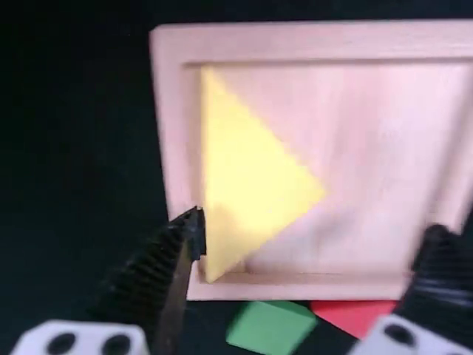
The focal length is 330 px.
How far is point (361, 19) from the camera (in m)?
0.117
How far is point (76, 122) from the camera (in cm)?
13.3
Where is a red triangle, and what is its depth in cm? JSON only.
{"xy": [352, 314], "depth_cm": 17.3}
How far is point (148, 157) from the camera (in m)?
0.140
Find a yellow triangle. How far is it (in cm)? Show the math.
Position in the image: (244, 200)
Endpoints: (201, 175), (310, 171)
Span in pixels = sqrt((310 - 201)^2 + (175 - 171)^2) = 109 px
Actual span: about 4.5 cm
Depth = focal length * actual span / span in pixels = 330 * 4.5 / 109 = 13.6 cm
